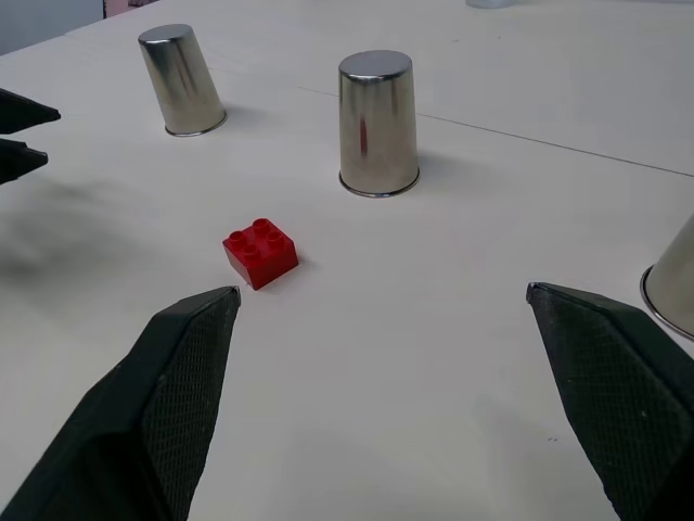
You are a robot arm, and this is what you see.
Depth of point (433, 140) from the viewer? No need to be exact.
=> 32 cm
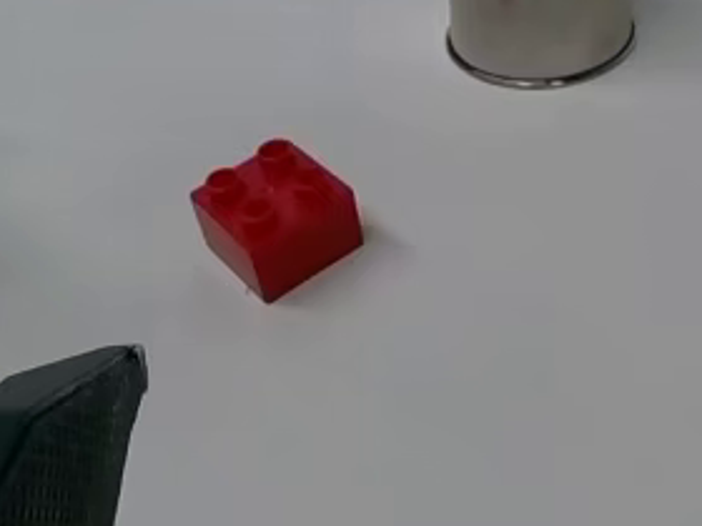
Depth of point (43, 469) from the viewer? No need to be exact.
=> 8 cm
